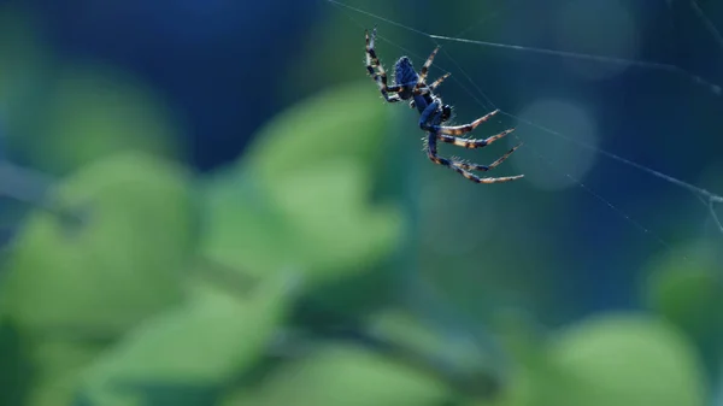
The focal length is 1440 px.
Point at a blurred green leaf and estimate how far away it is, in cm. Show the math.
Position in the image: (307, 193)
Opposite edges: (242, 268), (382, 106)
Apparent span = √((382 - 242)² + (268 - 106)²) = 214 px
Real span ≈ 4.5 cm
Distance = focal length × real span / apparent span = 1440 × 4.5 / 214 = 30.3 cm
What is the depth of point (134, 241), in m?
0.29
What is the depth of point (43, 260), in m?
0.30
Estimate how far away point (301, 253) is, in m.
0.29
